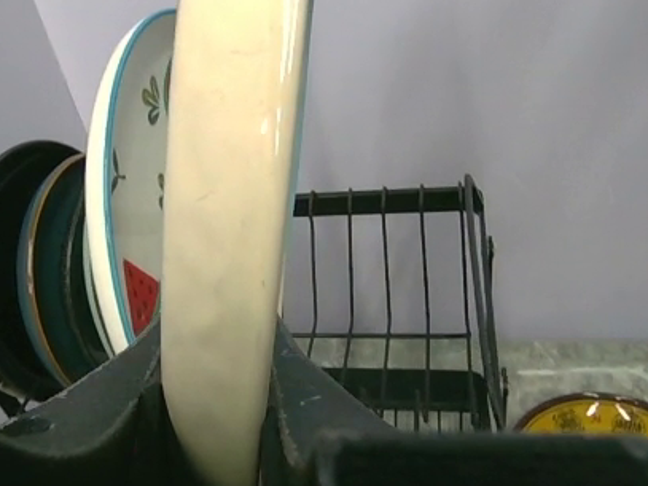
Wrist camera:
> What's the depth of the point at <543, 35> in this frame?
about 475 millimetres
> I need to know: is the point at <422, 144> nearer the camera than the point at <390, 209> is?
no
> depth of the point at <427, 321>
about 615 millimetres
> Ranking the point at <534, 196> and the point at <252, 340> by distance from the camera, which comes out farther?
the point at <534, 196>
> Let me know the depth of the point at <465, 66>.
about 496 millimetres
> How far apart are the point at <534, 196> and the point at <252, 340> in real space, point to point?
about 517 millimetres
> Let me check the distance from the point at <422, 144> to the point at <543, 35>.
about 123 millimetres
